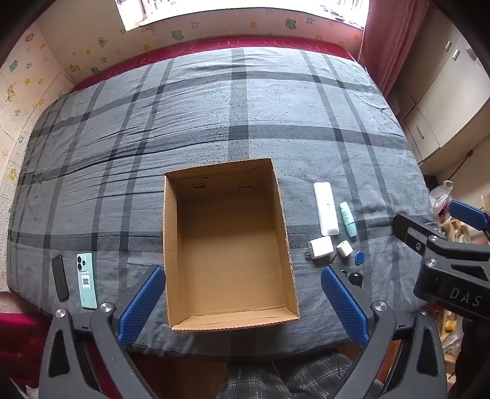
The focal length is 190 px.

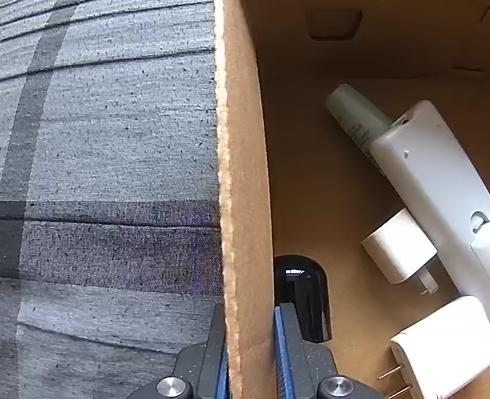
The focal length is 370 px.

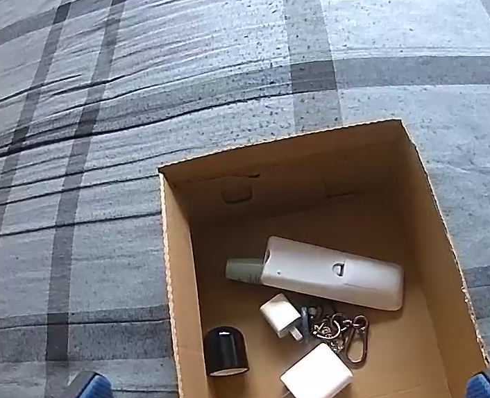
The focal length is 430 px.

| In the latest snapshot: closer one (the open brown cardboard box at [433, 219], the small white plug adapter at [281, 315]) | the open brown cardboard box |
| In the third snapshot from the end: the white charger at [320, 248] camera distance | 380mm |
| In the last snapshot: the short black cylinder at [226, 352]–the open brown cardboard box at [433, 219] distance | 203mm |
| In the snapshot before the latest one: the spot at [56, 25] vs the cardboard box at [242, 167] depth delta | 153mm |
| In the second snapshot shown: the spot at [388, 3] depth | 157mm |
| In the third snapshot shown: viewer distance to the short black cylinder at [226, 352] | 347mm |
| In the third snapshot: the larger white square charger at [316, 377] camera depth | 329mm |
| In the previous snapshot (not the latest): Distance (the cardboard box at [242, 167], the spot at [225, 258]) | 31mm |
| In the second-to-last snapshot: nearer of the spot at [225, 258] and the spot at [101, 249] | the spot at [225, 258] |
